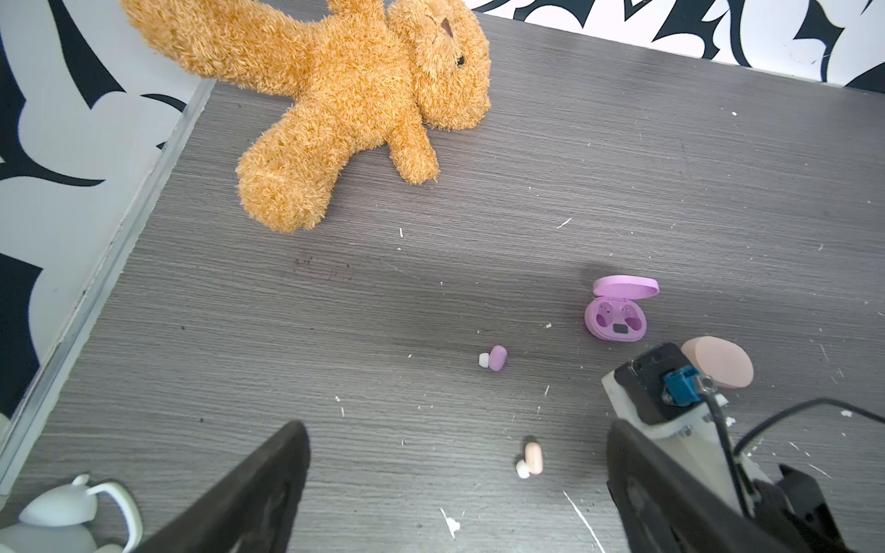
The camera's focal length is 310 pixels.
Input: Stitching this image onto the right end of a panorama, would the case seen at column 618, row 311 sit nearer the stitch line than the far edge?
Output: No.
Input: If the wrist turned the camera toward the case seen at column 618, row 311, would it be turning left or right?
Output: Right.
